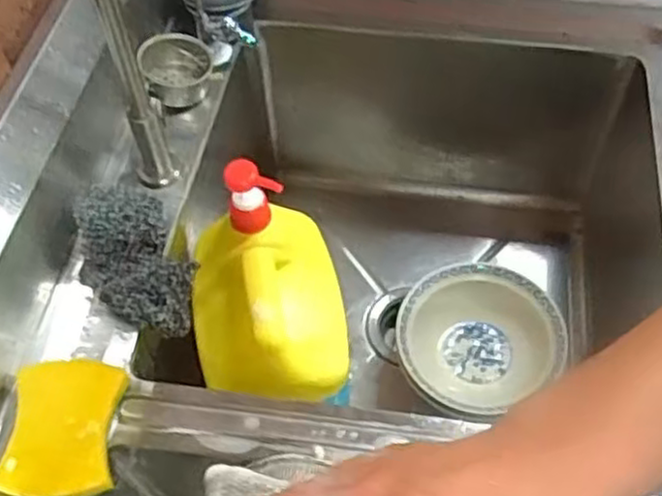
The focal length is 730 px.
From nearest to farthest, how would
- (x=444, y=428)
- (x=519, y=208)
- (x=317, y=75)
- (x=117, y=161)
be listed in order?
(x=444, y=428)
(x=117, y=161)
(x=317, y=75)
(x=519, y=208)

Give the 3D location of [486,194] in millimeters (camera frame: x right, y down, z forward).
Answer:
(211, -73, 987)

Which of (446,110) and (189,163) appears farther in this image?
(446,110)

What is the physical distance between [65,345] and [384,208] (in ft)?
1.592

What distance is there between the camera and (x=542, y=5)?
82.5cm

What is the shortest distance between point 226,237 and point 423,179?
402 mm

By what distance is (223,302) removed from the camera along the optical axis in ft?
2.212

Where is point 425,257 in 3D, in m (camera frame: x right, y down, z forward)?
(0.124, 0.012, 0.959)

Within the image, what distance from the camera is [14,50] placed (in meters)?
0.632

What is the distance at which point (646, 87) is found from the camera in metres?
0.783

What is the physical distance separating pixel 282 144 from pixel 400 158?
16.1cm

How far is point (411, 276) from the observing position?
951mm

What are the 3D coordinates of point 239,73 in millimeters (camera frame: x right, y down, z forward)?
(-110, -212, 895)

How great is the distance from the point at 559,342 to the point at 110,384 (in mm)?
479

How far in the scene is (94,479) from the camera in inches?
20.78

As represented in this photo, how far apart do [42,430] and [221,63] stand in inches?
17.09

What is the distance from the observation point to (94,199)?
0.641m

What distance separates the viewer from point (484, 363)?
83.3 centimetres

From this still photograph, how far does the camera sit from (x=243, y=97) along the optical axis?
929 millimetres

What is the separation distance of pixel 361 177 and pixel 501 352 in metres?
0.327

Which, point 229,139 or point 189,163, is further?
point 229,139

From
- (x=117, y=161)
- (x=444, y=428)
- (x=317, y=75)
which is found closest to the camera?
(x=444, y=428)

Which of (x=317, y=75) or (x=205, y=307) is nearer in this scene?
(x=205, y=307)
